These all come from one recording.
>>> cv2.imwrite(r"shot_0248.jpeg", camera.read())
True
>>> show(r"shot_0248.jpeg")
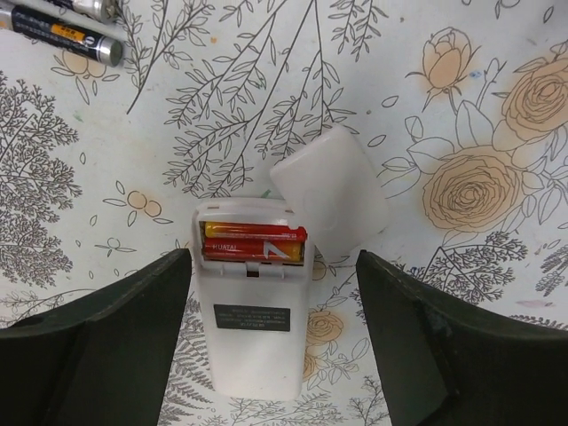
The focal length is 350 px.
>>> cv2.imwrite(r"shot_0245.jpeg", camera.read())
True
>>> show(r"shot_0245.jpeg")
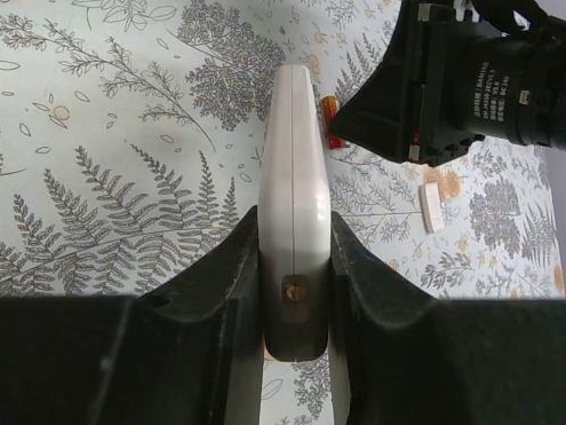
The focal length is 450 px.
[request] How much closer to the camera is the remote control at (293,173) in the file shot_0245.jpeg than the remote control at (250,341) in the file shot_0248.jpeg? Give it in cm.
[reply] 7.1
